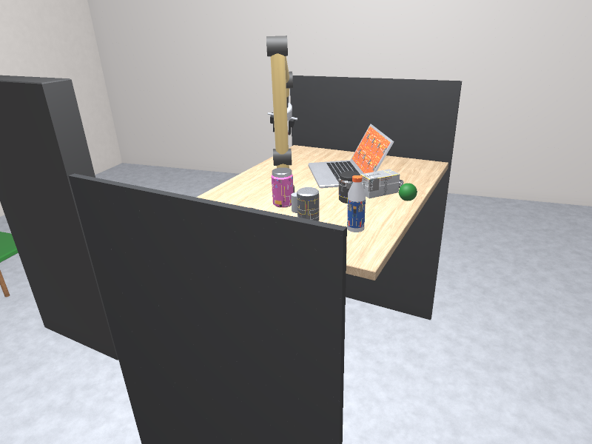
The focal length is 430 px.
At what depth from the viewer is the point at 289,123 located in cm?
189.1

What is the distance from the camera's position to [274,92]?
1501 millimetres

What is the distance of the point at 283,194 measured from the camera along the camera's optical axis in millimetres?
1556

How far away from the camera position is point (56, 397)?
77.46 inches

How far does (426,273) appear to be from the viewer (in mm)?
2275

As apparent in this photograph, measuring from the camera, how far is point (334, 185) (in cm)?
174.8

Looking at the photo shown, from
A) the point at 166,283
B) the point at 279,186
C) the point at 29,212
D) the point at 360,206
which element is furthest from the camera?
the point at 29,212

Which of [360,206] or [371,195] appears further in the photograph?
[371,195]

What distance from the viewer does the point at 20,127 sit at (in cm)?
176.6

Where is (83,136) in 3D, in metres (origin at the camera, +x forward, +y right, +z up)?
(1.780, -0.876, 0.353)

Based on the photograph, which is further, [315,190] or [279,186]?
[279,186]

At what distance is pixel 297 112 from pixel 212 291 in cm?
138.7

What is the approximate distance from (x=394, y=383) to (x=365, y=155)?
3.437ft

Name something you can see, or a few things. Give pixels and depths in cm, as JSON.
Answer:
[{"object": "can", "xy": [308, 203], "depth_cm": 140.9}, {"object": "bottle", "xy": [356, 206], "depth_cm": 134.6}, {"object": "ball", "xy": [408, 192], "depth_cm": 156.1}, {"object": "box", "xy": [380, 183], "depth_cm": 162.7}]

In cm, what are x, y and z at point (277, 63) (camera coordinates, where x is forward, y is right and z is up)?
(144.8, -6.3, 53.3)

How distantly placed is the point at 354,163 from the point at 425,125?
0.37 metres

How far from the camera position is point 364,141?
196.0 centimetres

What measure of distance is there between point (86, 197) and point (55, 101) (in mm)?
671
